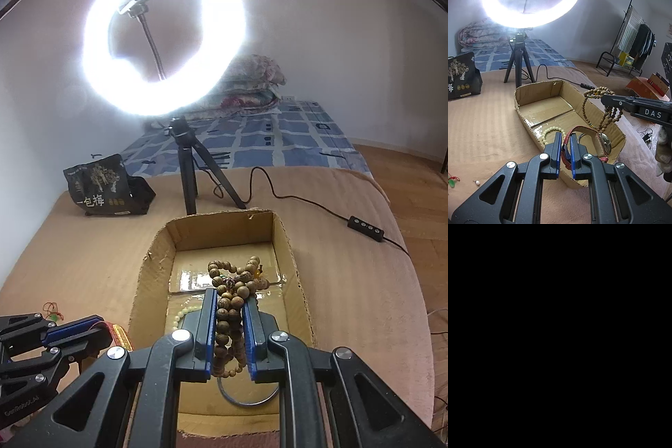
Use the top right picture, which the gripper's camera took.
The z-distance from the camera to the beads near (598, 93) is 18 centimetres.
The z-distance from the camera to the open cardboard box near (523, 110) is 28 centimetres.
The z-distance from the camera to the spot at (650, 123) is 102 centimetres.
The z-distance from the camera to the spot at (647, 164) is 24 centimetres.
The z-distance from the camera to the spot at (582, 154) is 9 centimetres.
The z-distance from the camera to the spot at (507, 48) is 71 centimetres.
